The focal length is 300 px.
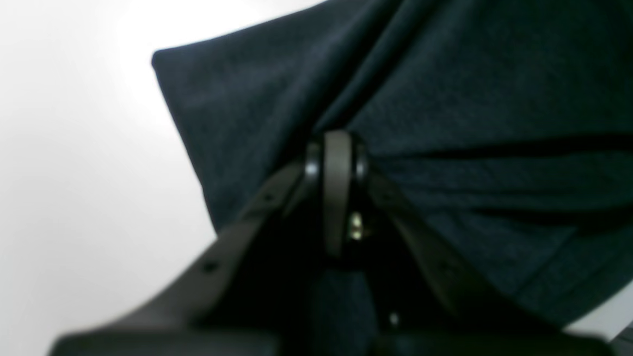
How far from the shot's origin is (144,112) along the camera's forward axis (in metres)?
0.134

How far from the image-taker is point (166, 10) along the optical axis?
135 millimetres

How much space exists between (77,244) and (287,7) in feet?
0.454

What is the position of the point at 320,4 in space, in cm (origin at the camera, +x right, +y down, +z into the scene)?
(0.2, -8.0, 13.5)

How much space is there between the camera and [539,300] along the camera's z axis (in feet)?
0.434

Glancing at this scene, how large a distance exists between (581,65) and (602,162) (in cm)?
4.8

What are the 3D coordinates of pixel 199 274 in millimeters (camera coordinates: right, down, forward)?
(-24, 20, 62)

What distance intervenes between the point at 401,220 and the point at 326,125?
0.216 feet

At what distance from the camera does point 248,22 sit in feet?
0.442

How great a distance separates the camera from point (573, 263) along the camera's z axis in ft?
0.442

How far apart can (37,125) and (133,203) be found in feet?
0.174

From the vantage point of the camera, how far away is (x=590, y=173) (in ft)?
0.441

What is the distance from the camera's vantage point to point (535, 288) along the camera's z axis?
13.3 centimetres

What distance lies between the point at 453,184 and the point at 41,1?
20.5 cm

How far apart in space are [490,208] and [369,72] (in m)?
0.084

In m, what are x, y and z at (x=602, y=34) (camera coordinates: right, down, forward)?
(0.140, -0.071, 0.134)

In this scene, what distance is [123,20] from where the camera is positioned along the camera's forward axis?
5.32 inches

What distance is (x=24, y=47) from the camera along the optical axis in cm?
13.3
